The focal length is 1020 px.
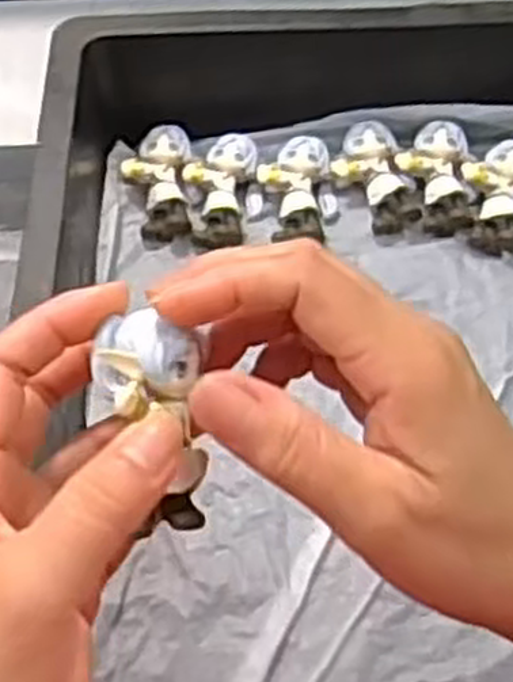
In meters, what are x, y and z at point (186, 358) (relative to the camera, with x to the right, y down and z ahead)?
(-0.020, 0.004, 0.289)

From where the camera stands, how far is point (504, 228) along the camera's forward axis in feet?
1.685

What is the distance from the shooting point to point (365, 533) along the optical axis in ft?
0.888

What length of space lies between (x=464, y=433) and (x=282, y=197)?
0.271m

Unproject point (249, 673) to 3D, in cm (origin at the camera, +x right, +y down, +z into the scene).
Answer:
(-0.3, 12.5, 41.7)

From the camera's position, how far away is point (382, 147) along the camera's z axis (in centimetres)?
52.5

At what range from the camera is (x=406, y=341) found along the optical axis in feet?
0.902

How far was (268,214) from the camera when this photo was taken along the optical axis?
0.524 m

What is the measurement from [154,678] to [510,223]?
10.53 inches

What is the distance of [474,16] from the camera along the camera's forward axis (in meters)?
0.491

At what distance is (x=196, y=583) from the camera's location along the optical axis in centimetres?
43.2

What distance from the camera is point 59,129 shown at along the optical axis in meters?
0.450

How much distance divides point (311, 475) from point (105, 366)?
65 mm

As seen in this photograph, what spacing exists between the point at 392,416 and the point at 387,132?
29.0cm

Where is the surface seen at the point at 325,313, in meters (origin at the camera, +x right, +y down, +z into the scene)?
(0.018, -0.008, 0.273)

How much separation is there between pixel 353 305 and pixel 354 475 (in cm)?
4.3

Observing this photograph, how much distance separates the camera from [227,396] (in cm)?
26.7
